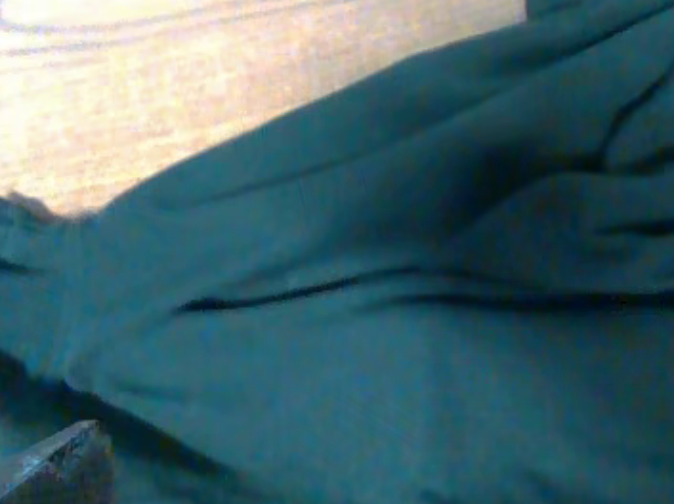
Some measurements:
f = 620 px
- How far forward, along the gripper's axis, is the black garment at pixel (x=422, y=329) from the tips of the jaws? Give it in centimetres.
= 16.6
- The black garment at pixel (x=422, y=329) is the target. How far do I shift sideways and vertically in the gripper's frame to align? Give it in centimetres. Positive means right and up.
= 0.3, -8.0
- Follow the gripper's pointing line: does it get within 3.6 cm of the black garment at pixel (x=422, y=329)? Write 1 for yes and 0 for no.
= 0
